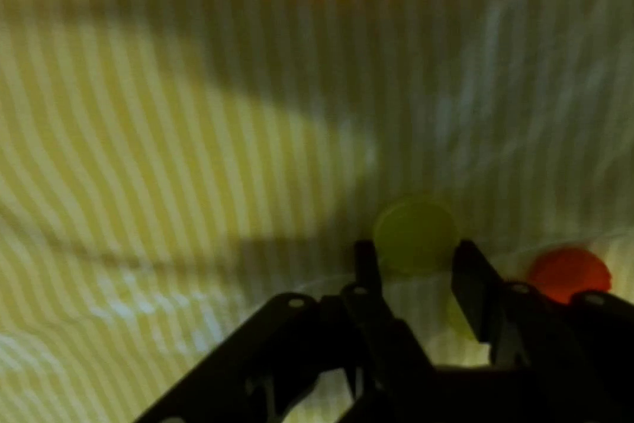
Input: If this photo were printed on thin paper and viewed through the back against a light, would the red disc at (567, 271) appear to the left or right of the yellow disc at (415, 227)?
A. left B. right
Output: A.
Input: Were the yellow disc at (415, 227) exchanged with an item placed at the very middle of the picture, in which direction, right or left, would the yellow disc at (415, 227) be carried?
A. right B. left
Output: B.
